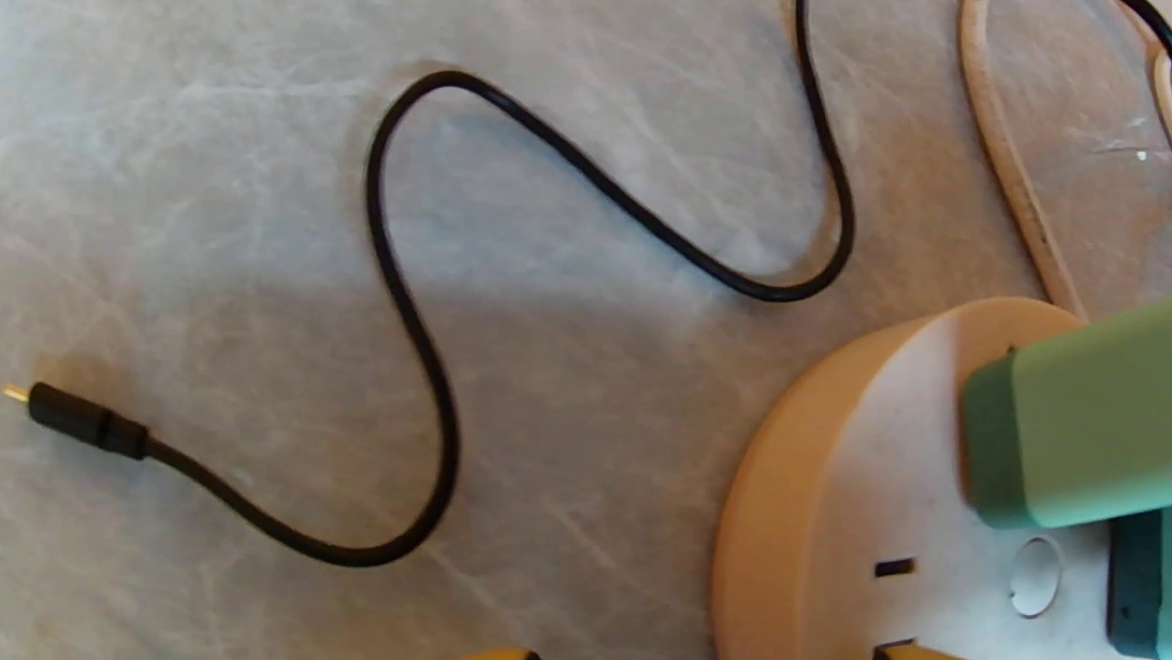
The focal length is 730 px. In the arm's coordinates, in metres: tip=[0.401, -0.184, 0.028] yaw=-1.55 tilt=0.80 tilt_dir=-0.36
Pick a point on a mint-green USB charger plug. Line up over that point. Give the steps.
Mint-green USB charger plug: pixel (1114, 417)
Spot straight below the gripper: (608, 622)
Offset right in the image ≈ 0.047 m
Offset up in the image ≈ 0.027 m
Image right, in the arm's axes = (cos(yaw), sin(yaw)) = (cos(-1.55), sin(-1.55)) = (0.021, -1.000)
Image up, in the arm's axes = (-sin(yaw), cos(yaw)) = (1.000, 0.021)
Move = offset right × image right + offset up × image up = 0.047 × (0.021, -1.000) + 0.027 × (1.000, 0.021) = (0.028, -0.046) m
Target = tip + move = (0.401, -0.184) + (0.028, -0.046) = (0.429, -0.230) m
Distance to move = √(0.028² + (-0.046)²) = 0.054 m
Lined up before moving (within 0.02 m)? 0.054 ≥ 0.02, so no
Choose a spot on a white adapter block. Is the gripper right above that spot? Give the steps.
White adapter block: pixel (852, 544)
Spot straight below the gripper: (608, 622)
Offset right in the image ≈ 0.026 m
Offset up in the image ≈ 0.013 m
Image right, in the arm's axes = (cos(yaw), sin(yaw)) = (cos(-1.55), sin(-1.55)) = (0.021, -1.000)
Image up, in the arm's axes = (-sin(yaw), cos(yaw)) = (1.000, 0.021)
Move = offset right × image right + offset up × image up = 0.026 × (0.021, -1.000) + 0.013 × (1.000, 0.021) = (0.014, -0.026) m
Target = tip + move = (0.401, -0.184) + (0.014, -0.026) = (0.415, -0.210) m
Distance to move = √(0.014² + (-0.026)²) = 0.030 m
Lined up (within 0.02 m)? 0.030 ≥ 0.02, so no
